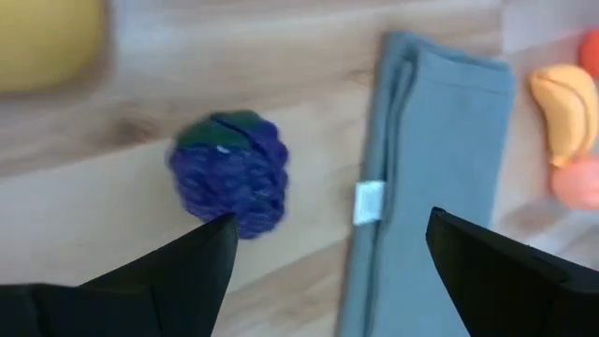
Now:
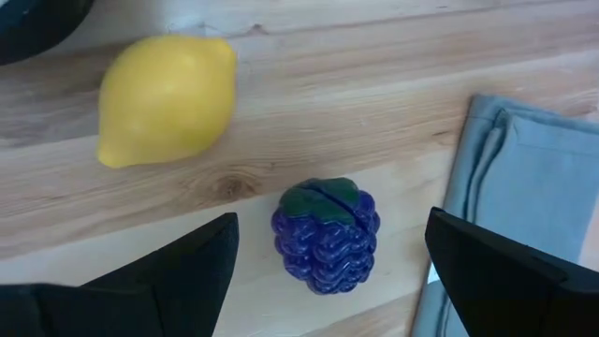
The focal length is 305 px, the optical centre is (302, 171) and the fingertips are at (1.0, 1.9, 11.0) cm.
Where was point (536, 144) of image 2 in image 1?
[447, 81]
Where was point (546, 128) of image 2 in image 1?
[455, 65]
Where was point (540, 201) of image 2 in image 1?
[456, 139]
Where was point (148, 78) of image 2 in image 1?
out of view
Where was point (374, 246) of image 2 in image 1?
[284, 181]
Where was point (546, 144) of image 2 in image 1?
[456, 81]
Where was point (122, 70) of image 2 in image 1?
out of view
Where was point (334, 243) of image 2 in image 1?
[234, 174]
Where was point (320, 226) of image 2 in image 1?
[218, 156]
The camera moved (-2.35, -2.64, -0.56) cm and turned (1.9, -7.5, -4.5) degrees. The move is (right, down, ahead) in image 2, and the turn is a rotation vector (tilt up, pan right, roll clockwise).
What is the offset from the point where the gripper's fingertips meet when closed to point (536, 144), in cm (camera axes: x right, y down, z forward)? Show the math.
Same point in image 1: (447, 81)
Lens distortion: small
Without the rotation = (447, 81) rotated by (-1.9, 7.5, 4.5) degrees = (505, 99)
Parallax in y = 99 − 144 = -45 px
Pixels from centre = 99 − 171 = -72 px
Depth = (focal length × move down − pixels from centre × move ahead) ÷ parallax = (305 × (-2.64) − (-72) × (-0.56)) ÷ (-45) = (-805.2 − 40.32) ÷ (-45) = -845.52 ÷ (-45) = 18.8 cm
Right of the camera ≈ 14.7 cm
Down from the camera ≈ -1.7 cm
Offset = (right, down, depth) − fingertips = (14.7, -1.7, 18.8) − (1.0, 1.9, 11.0) = (13.7, -3.6, 7.8) cm
Between the fingers? no
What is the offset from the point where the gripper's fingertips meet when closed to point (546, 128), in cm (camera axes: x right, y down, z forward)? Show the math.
Same point in image 1: (455, 65)
Lens distortion: small
Without the rotation = (455, 65) rotated by (-1.9, 7.5, 4.5) degrees = (515, 83)
Parallax in y = 83 − 128 = -45 px
Pixels from centre = 83 − 171 = -88 px
Depth = (focal length × move down − pixels from centre × move ahead) ÷ parallax = (305 × (-2.64) − (-88) × (-0.56)) ÷ (-45) = (-805.2 − 49.28) ÷ (-45) = -854.48 ÷ (-45) = 19.0 cm
Right of the camera ≈ 15.4 cm
Down from the camera ≈ -2.7 cm
Offset = (right, down, depth) − fingertips = (15.4, -2.7, 19.0) − (1.0, 1.9, 11.0) = (14.4, -4.6, 8.0) cm
Between the fingers? no
